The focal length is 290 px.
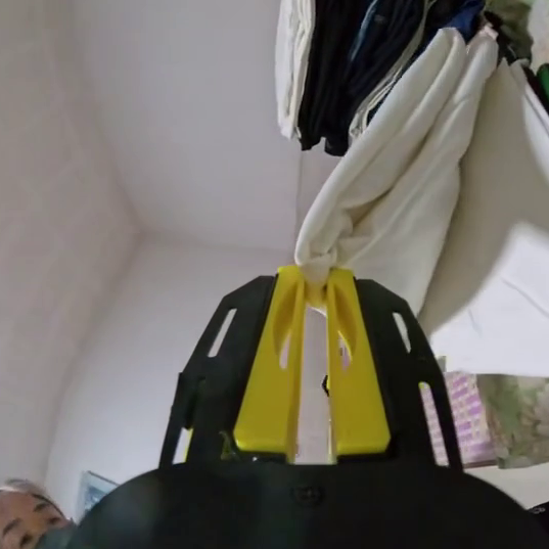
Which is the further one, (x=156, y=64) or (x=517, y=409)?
(x=156, y=64)

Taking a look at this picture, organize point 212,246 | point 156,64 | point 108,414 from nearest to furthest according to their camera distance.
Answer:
1. point 156,64
2. point 108,414
3. point 212,246

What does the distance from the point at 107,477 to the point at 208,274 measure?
1938mm

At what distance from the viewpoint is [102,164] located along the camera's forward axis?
2159 millimetres

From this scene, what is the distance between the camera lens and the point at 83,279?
226.7 centimetres

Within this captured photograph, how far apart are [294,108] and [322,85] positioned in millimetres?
65

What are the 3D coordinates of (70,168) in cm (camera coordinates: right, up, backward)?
(-159.2, 78.1, -185.2)

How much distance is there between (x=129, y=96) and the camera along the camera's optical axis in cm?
164.9

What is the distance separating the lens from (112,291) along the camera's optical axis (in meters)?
2.626

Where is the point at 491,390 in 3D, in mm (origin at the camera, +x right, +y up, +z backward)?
(320, -179, -334)

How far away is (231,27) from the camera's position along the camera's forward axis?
1199 mm

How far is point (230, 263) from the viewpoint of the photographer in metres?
2.719

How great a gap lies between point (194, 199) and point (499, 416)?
244.0 centimetres

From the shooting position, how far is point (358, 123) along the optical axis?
1.504 feet

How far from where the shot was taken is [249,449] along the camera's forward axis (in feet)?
0.198

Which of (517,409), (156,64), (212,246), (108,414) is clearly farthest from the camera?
(212,246)

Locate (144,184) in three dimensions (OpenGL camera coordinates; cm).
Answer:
(-113.9, 75.8, -232.6)

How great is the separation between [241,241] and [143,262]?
104.1 cm

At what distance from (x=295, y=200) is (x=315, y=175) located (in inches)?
11.53

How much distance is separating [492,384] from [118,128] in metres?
2.508

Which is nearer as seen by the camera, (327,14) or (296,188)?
(327,14)

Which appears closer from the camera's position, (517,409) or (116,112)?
(517,409)

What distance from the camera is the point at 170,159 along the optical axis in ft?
6.773
